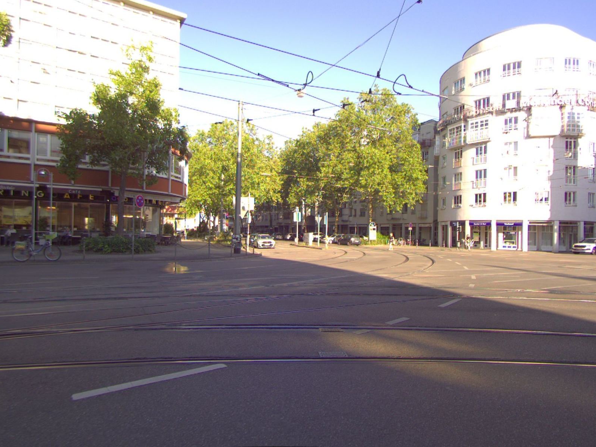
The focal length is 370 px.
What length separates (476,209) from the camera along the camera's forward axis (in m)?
45.5

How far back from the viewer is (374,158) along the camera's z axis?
149 feet

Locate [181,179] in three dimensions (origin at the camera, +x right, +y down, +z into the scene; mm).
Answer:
(-9935, -3575, 30738)

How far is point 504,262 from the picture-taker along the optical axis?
744 inches

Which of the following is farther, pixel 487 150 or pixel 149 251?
pixel 487 150

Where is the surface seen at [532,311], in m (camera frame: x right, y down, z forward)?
(4.42, 1.60, 7.16)

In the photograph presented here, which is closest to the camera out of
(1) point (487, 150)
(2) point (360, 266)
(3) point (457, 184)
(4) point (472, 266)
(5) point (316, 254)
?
(2) point (360, 266)

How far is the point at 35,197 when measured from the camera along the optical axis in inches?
955

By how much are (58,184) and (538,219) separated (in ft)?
162

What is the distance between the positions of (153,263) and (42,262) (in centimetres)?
469

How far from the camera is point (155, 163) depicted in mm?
23660

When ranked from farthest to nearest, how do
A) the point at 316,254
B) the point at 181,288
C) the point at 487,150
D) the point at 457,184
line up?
the point at 457,184
the point at 487,150
the point at 316,254
the point at 181,288

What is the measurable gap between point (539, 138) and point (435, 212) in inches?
601

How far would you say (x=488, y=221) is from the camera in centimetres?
4444

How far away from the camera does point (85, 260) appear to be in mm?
15744

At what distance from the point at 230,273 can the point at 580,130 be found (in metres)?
46.5

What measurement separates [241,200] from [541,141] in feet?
114

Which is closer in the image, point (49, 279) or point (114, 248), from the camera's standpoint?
point (49, 279)

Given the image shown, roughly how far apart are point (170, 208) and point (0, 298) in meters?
55.8

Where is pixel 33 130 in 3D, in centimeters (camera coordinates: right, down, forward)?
(-1706, -574, 2289)

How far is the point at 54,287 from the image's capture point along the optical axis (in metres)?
8.39

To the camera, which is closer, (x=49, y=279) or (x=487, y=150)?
(x=49, y=279)

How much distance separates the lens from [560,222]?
1843 inches
